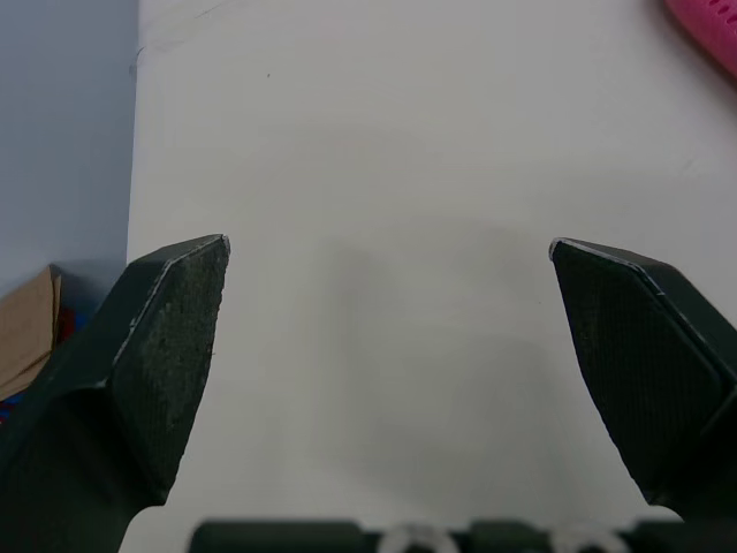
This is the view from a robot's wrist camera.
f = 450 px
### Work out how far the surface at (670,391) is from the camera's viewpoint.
0.063 m

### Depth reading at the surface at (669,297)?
0.066 m

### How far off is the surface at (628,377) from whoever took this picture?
0.072 m

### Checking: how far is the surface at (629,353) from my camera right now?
0.071 m

